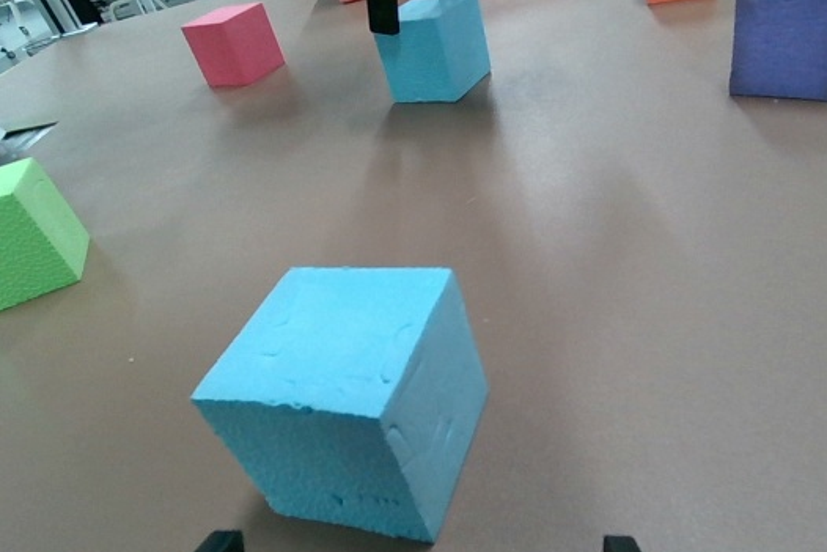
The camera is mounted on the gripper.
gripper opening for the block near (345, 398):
0.085 m
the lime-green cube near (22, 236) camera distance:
0.334 m
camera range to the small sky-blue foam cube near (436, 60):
0.436 m
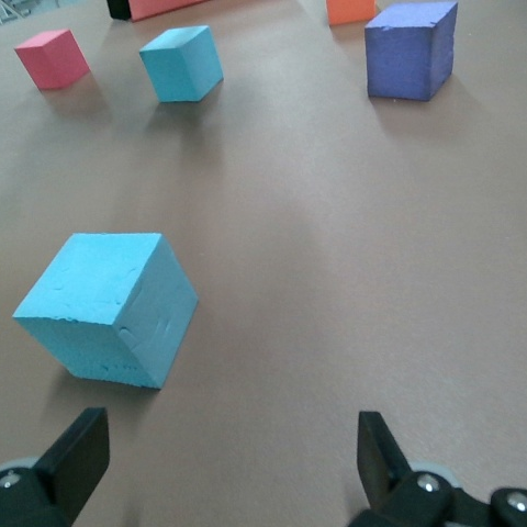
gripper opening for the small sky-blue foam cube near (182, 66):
0.082 m
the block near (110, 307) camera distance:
0.193 m
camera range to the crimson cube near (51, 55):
0.591 m
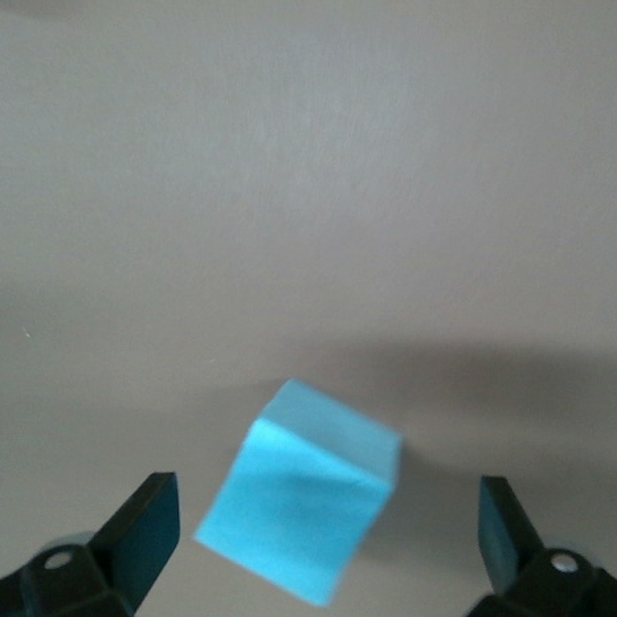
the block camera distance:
0.205 m
